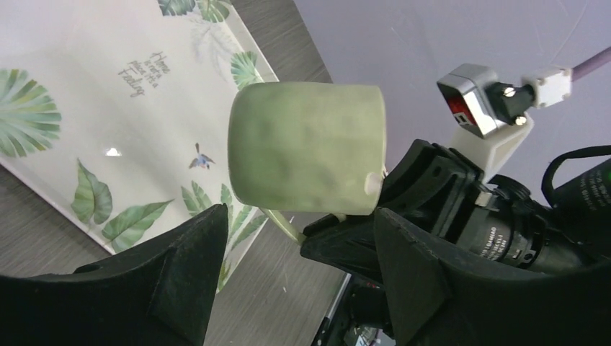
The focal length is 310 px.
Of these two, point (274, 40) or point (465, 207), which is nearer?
point (465, 207)

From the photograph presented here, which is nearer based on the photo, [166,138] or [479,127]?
[479,127]

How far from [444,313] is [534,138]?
59.6cm

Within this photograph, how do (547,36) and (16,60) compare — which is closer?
(16,60)

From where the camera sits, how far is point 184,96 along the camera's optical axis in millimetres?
345

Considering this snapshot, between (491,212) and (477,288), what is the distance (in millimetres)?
169

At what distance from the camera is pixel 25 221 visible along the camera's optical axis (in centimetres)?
23.4

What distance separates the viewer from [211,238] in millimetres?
123

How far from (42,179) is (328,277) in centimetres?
38.9

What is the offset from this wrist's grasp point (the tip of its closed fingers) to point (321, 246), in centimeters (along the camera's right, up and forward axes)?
(1.5, -3.5, 8.0)

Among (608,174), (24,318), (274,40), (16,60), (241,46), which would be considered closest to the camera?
(24,318)

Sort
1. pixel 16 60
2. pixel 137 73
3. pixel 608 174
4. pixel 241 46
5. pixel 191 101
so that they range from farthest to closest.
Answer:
pixel 241 46
pixel 191 101
pixel 137 73
pixel 16 60
pixel 608 174

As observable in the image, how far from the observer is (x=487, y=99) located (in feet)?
0.60

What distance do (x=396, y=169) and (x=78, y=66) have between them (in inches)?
11.19

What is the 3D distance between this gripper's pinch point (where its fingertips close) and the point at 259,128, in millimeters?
53

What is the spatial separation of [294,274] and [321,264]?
0.214ft

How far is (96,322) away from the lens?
57 millimetres

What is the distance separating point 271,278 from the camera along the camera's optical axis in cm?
41.1

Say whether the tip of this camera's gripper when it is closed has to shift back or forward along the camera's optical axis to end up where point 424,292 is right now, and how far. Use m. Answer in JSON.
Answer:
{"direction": "back", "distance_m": 0.061}

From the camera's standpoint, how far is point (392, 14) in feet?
1.68

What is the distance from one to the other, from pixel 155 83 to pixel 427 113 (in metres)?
0.47

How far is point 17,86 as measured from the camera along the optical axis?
0.24 meters

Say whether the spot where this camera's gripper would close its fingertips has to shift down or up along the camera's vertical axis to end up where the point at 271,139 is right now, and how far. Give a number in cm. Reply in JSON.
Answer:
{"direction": "up", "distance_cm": 3.7}

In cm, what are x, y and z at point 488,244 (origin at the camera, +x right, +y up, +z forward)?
(12.1, -4.6, 20.3)

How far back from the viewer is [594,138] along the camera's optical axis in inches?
19.26

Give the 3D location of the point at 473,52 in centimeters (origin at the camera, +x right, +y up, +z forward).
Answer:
(27.1, 19.6, 49.6)

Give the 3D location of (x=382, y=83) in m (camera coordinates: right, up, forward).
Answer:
(0.147, 0.173, 0.592)
